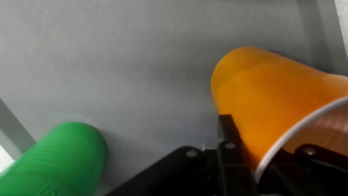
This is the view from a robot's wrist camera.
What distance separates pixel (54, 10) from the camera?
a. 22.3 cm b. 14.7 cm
a
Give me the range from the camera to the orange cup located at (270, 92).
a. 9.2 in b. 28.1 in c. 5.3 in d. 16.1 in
c
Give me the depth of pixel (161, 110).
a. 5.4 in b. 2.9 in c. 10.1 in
c
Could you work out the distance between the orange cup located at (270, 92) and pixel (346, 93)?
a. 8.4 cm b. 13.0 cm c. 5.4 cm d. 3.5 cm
d
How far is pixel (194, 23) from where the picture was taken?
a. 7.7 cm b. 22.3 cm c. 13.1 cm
b
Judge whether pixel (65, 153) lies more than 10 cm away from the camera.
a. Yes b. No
a
